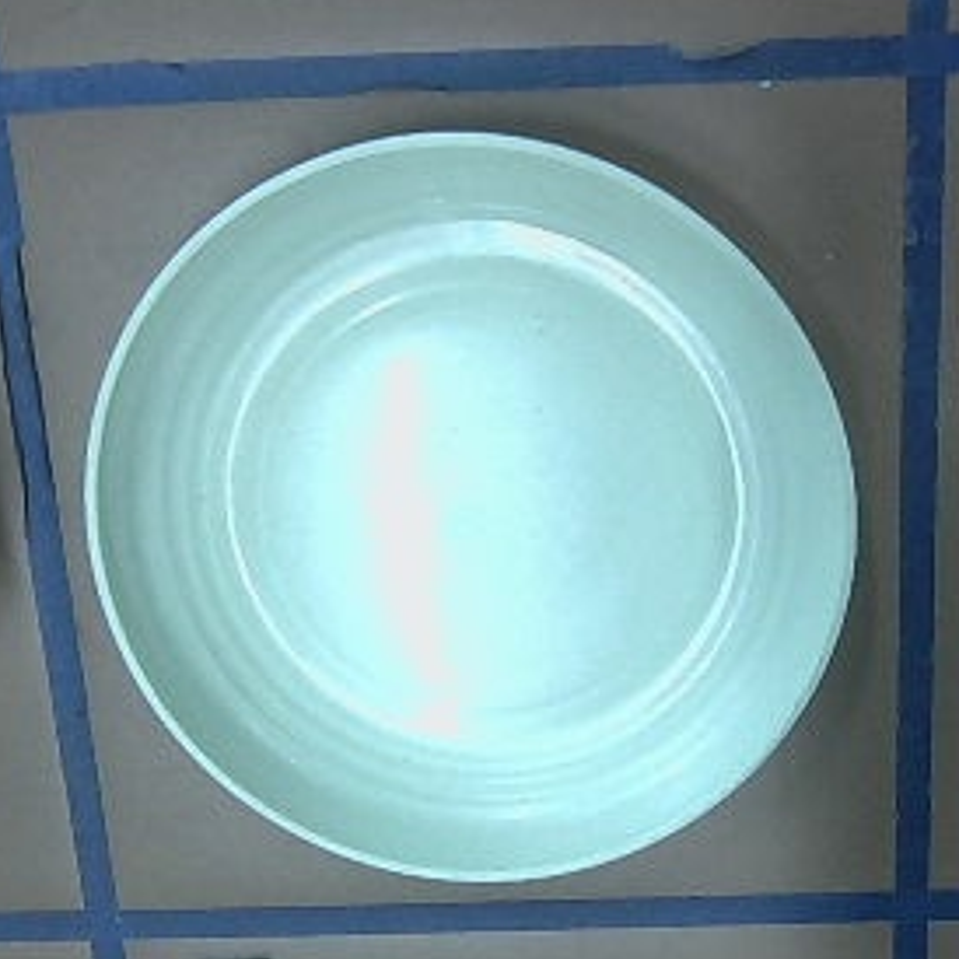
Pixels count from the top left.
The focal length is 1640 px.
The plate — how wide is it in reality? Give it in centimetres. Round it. 20 centimeters.
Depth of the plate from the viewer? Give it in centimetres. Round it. 44 centimeters.
